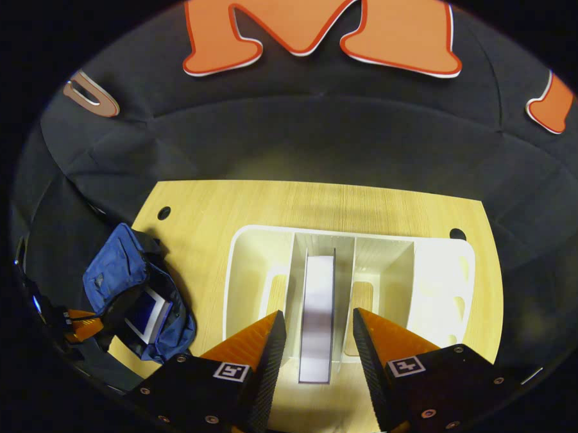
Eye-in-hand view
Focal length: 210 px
Input: Which of the upright book at (317, 291) and the spot at pixel (398, 129) is at the greater distance from the camera?
Output: The spot at pixel (398, 129).
Input: How far is the spot at pixel (260, 148) from me, looking through this camera? No need to be exact.
Output: About 43 centimetres.
Input: Depth check: is the spot at pixel (197, 269) in front of the white bookshelf at (441, 278) from the camera's point of view?
Output: Nope.
